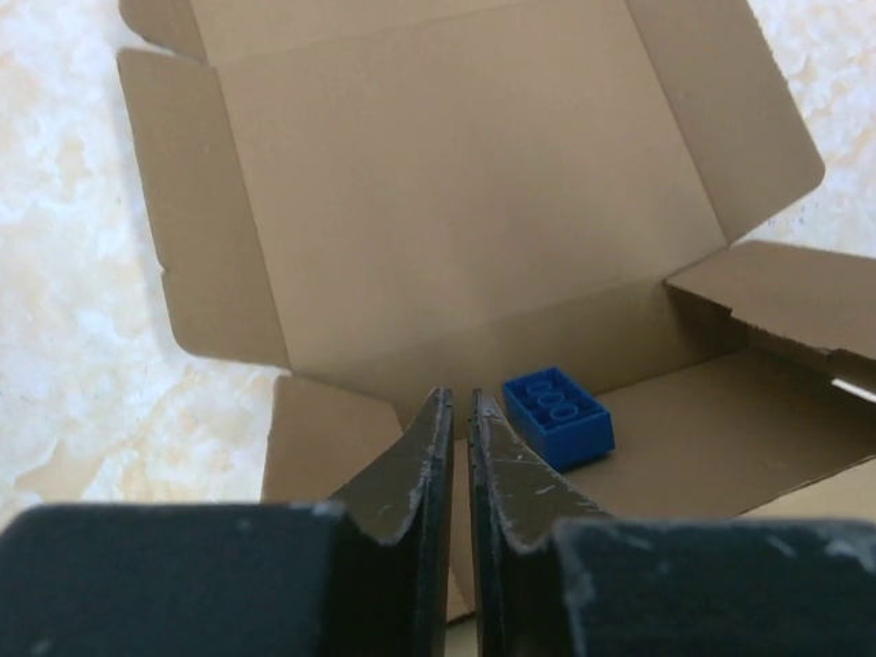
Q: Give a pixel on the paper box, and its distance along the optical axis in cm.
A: (459, 205), 33.5cm
